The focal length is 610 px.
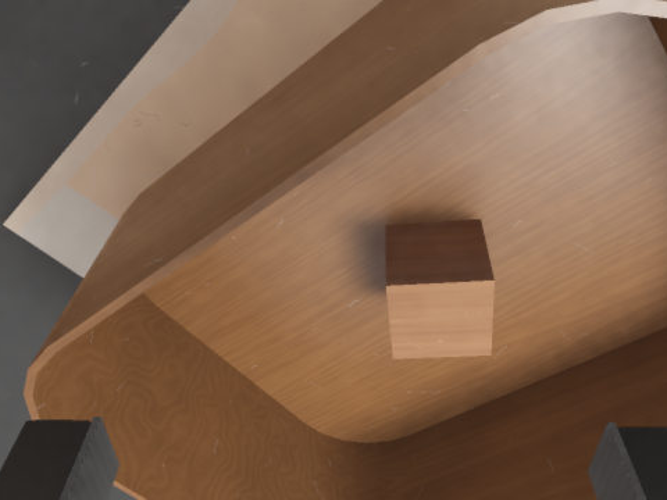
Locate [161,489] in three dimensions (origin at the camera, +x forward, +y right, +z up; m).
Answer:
(0.243, -0.068, -0.095)

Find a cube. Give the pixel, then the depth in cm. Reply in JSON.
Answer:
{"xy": [439, 289], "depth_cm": 22.2}

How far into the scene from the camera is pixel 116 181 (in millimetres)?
253

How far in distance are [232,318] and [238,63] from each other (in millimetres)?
125

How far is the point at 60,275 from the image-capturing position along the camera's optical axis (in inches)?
11.44

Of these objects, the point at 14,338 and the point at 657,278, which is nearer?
the point at 657,278

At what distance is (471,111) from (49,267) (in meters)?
0.205

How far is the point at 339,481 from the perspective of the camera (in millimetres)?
324

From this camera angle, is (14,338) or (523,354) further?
(14,338)

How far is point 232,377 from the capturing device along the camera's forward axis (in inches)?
12.15

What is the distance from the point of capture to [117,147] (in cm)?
24.3

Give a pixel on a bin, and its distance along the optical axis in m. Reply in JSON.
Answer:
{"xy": [578, 222], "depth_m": 0.246}

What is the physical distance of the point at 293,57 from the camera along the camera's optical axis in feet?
0.709

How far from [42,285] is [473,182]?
0.208 meters

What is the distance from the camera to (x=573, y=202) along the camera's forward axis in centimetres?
24.0

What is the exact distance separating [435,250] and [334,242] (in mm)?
47

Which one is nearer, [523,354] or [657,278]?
[657,278]

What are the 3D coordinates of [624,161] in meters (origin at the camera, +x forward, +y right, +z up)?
(0.228, 0.110, 0.033)

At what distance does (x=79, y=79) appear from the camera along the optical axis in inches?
9.04
